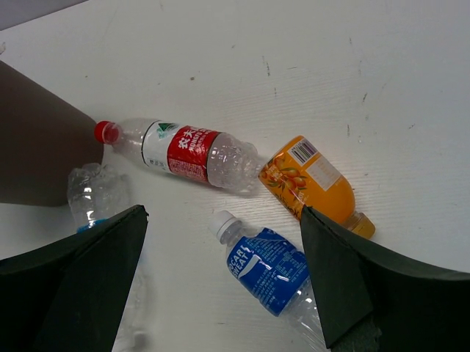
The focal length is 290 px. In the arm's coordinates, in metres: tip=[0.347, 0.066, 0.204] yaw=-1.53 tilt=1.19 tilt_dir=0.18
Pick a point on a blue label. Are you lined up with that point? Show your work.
Blue label: pixel (265, 262)
Where the gripper would land, going straight down: (278, 237)
Gap right in the image ≈ -0.009 m
Gap up in the image ≈ -0.024 m
Image right, in the arm's axes = (cos(yaw), sin(yaw)) = (cos(-1.53), sin(-1.53)) = (0.041, -0.999)
Image up, in the arm's axes = (-sin(yaw), cos(yaw)) = (0.999, 0.041)
Move = gap right * image right + gap up * image up = -0.009 * (0.041, -0.999) + (-0.024) * (0.999, 0.041) = (-0.024, 0.008) m
New position = tip + move = (0.347, 0.066) + (-0.024, 0.008) = (0.323, 0.074) m
Distance to move = sqrt((-0.024)^2 + 0.008^2) = 0.025 m
Lined up (within 0.02 m)? 0.025 >= 0.02, so no
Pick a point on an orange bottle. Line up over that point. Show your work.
Orange bottle: pixel (299, 175)
Where the gripper would land, going straight down: (278, 237)
Gap right in the image ≈ 0.028 m
Gap up in the image ≈ 0.052 m
Image right, in the arm's axes = (cos(yaw), sin(yaw)) = (cos(-1.53), sin(-1.53)) = (0.041, -0.999)
Image up, in the arm's axes = (-sin(yaw), cos(yaw)) = (0.999, 0.041)
Move = gap right * image right + gap up * image up = 0.028 * (0.041, -0.999) + 0.052 * (0.999, 0.041) = (0.053, -0.026) m
New position = tip + move = (0.347, 0.066) + (0.053, -0.026) = (0.400, 0.040) m
Distance to move = sqrt(0.053^2 + (-0.026)^2) = 0.059 m
Lined up already (within 0.02 m)? 0.059 >= 0.02, so no
